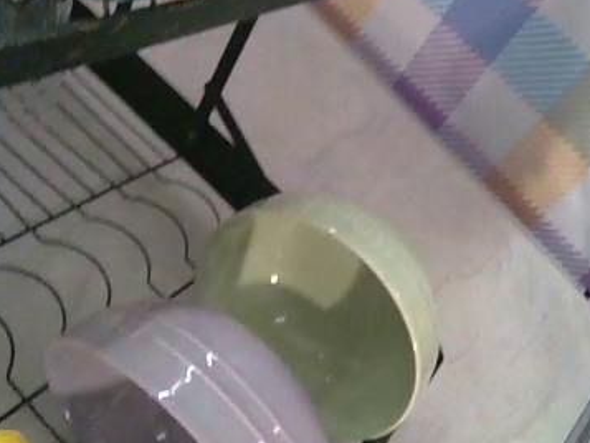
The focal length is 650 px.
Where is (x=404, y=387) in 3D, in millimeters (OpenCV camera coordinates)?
(62, 94, 363)

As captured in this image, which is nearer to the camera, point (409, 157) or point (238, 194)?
point (238, 194)

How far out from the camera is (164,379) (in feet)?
0.818

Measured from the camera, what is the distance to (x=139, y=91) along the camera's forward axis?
1.695 ft

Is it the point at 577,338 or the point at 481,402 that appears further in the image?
the point at 577,338

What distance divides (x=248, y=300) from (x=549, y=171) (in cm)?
48.8

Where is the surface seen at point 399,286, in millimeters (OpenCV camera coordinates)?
(53, 33, 324)

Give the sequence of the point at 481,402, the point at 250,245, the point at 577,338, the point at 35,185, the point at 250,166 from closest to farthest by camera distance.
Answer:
the point at 250,245, the point at 35,185, the point at 250,166, the point at 481,402, the point at 577,338

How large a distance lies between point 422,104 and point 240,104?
0.312 m

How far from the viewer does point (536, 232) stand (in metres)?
0.800

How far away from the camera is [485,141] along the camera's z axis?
808mm

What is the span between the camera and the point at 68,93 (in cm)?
51.7

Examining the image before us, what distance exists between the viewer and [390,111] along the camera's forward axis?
2.465ft

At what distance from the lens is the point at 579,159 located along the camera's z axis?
0.736 metres

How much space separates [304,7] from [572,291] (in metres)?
0.470

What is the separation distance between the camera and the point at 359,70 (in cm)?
78.1

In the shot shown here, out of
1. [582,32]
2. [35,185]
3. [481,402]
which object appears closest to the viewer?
[35,185]

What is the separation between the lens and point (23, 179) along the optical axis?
45.0 cm

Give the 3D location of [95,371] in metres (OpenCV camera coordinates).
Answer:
(-0.098, 0.074, 0.330)

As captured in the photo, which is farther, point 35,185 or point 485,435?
point 485,435

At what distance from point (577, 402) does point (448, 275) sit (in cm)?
16.7

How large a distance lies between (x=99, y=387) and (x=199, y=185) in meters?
0.207

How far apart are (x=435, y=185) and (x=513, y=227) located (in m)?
0.105
